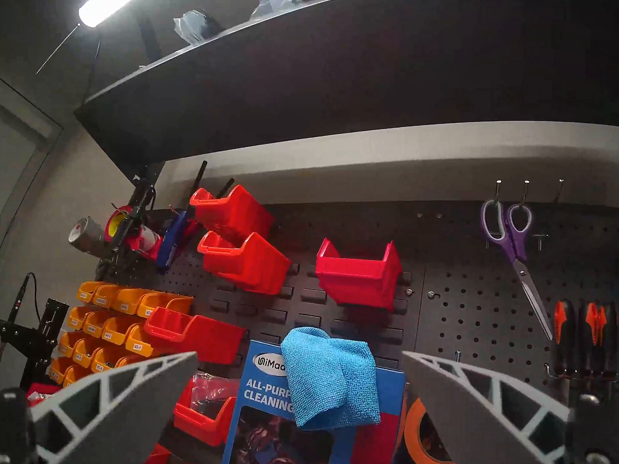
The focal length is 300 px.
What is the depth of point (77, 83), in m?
1.766
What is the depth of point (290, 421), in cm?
31.0
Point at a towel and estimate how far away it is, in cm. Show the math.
Position in the image: (331, 372)
Endpoints: (288, 381), (375, 371)
Span in pixels = sqrt((375 - 288)^2 + (381 - 371)^2) = 88 px
Real span: about 8.7 cm
Distance from the camera = focal length * real span / span in pixels = 300 * 8.7 / 88 = 29.7 cm
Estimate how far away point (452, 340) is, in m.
0.452
